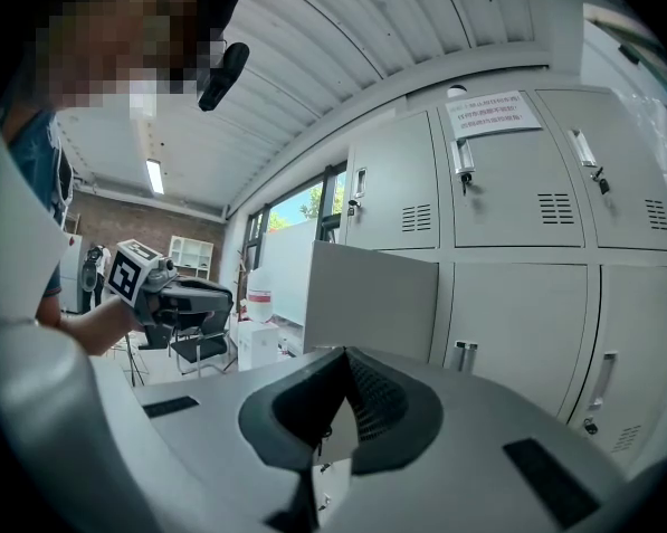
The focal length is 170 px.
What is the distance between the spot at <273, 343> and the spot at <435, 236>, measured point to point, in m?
1.605 m
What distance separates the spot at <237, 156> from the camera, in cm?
208.9 cm
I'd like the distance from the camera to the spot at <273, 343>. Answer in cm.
148.0 cm
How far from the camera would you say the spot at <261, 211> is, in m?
3.242 m
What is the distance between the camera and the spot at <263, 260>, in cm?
279.6 cm
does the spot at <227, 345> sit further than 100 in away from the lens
no
